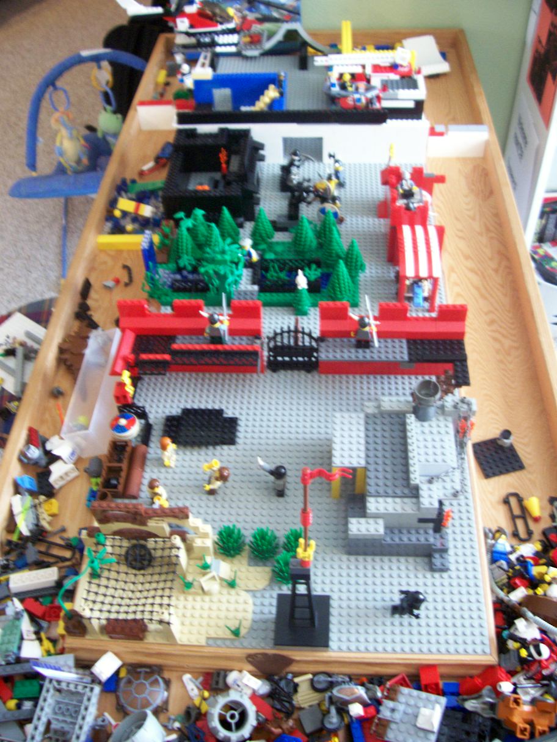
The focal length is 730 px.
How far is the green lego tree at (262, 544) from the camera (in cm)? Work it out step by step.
Opposite edges: (264, 528), (264, 562)
Real size ≈ 3.3 cm
Size in the image = 562 − 528 = 34 px
Depth = focal length × real size / size in the image = 730 × 3.3 / 34 = 70.9 cm
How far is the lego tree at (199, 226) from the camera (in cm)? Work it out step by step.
Opposite edges: (199, 209), (199, 249)
Real size ≈ 5.4 cm
Size in the image = 249 − 209 = 40 px
Depth = focal length × real size / size in the image = 730 × 5.4 / 40 = 98.6 cm
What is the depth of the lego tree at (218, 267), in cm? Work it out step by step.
Opposite edges: (211, 224), (229, 300)
Real size ≈ 9.8 cm
Size in the image = √((229 − 211)² + (300 − 224)²) = 78 px
Depth = focal length × real size / size in the image = 730 × 9.8 / 78 = 91.7 cm
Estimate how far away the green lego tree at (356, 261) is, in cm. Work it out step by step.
Opposite edges: (348, 245), (360, 276)
Real size ≈ 4.3 cm
Size in the image = √((360 − 348)² + (276 − 245)²) = 33 px
Depth = focal length × real size / size in the image = 730 × 4.3 / 33 = 95.1 cm
